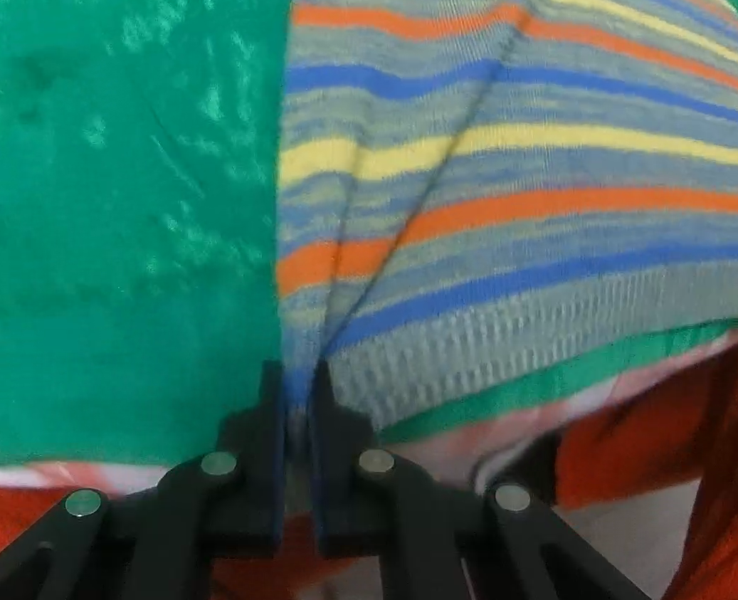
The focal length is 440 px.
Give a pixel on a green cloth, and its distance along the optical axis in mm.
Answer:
(45,114), 118 mm

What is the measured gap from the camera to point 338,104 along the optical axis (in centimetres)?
13.4

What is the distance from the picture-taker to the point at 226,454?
0.253 ft

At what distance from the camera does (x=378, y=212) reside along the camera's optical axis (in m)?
0.132

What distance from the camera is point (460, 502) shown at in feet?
0.247

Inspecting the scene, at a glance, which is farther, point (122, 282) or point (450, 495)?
point (122, 282)

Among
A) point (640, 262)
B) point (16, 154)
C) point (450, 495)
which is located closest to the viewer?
point (450, 495)

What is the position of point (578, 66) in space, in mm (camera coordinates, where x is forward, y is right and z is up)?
(155, 97, 97)

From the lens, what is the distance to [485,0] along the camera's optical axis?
0.501 feet

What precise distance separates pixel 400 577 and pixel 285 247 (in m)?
0.095

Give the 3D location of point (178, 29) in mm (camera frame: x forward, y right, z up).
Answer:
(131, -69, 104)

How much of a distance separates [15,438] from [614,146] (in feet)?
0.819

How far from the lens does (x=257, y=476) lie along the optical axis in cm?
7.8

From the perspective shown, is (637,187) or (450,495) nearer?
(450,495)

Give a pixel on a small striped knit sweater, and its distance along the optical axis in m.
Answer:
(543, 107), 0.148 m

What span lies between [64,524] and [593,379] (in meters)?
0.158

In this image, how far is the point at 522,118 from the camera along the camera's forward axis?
14.5cm

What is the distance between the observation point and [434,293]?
13.1cm

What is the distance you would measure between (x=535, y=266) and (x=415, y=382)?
0.055m
